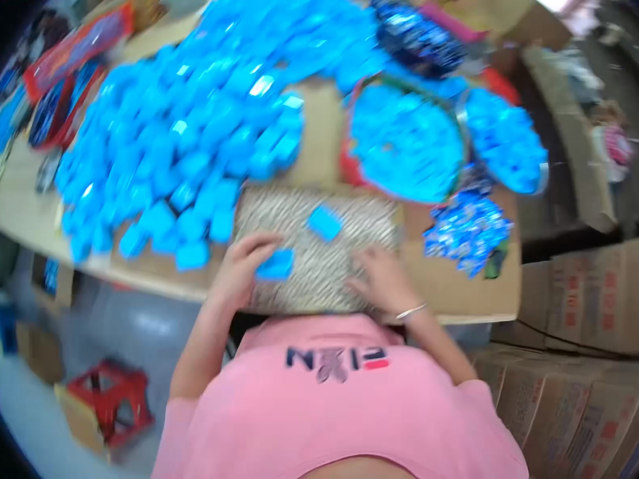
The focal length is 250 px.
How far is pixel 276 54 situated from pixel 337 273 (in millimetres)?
570

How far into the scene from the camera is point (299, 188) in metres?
0.452

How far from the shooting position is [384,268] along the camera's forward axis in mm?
388

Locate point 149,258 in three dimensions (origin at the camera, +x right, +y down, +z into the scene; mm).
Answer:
(-342, 37, 408)

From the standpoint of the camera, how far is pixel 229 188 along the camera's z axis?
0.424 meters

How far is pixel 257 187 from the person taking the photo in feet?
1.470

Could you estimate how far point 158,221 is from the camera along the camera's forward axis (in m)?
0.384

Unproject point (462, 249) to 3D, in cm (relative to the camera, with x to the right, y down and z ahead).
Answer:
(32.8, 2.3, 50.2)

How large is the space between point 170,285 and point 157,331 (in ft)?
2.928

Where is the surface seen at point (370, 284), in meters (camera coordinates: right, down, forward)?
(0.082, 0.073, 0.389)

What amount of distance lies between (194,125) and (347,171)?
31.0cm

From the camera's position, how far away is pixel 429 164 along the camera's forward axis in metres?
0.482

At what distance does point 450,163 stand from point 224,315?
0.536 m

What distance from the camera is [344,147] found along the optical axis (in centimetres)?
47.4

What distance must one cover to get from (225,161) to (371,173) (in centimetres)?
28.5

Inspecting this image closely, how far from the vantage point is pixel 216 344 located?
322mm

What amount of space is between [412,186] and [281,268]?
313 millimetres

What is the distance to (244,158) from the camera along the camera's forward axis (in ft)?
1.461
